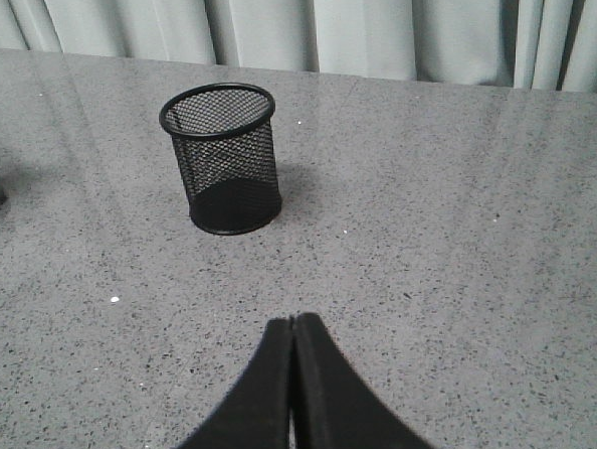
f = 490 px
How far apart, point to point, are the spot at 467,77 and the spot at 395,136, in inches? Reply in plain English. The distance separating the spot at 467,77 and the spot at 395,136 is roughly 7.9 in.
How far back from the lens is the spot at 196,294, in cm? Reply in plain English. Along the camera's viewing axis, the spot at 196,294 is 35.9 cm out.
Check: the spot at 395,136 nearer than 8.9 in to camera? no
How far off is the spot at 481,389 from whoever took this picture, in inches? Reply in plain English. The z-distance from the camera to the spot at 481,389 is 11.2 in.
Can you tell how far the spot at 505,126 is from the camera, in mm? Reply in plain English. In camera coordinates, the spot at 505,126 has a depth of 515 mm.
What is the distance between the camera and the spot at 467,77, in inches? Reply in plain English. The depth of the spot at 467,77 is 25.4 in.
